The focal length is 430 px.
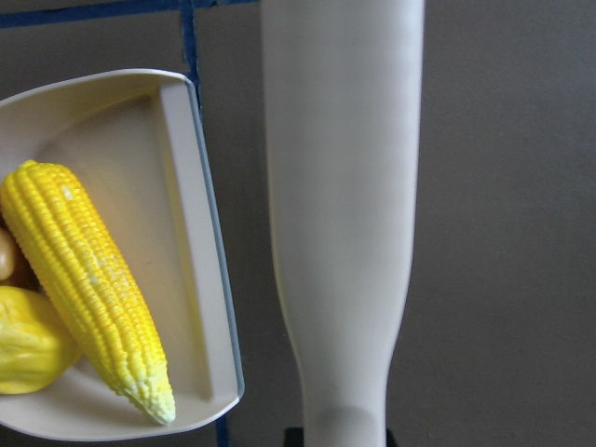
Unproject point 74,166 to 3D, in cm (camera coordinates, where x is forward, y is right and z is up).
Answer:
(31.8, -16.7, 4.1)

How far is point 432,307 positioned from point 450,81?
0.540ft

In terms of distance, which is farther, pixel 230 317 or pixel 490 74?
pixel 230 317

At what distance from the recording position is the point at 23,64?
315mm

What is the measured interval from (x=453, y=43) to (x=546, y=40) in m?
0.062

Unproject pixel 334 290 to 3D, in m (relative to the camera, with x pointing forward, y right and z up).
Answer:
(0.112, 0.009, -0.018)

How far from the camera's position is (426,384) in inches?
13.15

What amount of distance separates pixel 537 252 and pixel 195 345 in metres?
0.264

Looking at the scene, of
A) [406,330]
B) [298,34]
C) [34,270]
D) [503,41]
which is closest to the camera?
[298,34]

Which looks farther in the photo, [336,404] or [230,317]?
[230,317]

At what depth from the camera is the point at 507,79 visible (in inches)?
11.69

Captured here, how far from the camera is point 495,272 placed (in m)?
0.318

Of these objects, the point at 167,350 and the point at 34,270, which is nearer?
the point at 34,270

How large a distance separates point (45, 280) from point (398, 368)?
25.6cm

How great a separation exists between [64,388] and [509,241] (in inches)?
13.55

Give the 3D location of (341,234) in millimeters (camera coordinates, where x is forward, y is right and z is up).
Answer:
(111, 11, -3)

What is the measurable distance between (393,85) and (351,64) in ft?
0.040

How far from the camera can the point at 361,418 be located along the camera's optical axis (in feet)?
0.367

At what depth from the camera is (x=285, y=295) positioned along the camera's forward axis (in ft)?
0.391

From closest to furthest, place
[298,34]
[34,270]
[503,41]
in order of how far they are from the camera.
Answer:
[298,34] → [34,270] → [503,41]

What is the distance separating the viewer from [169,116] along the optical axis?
0.312m

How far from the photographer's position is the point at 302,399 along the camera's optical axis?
0.343m

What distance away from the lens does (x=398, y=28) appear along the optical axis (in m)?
0.109
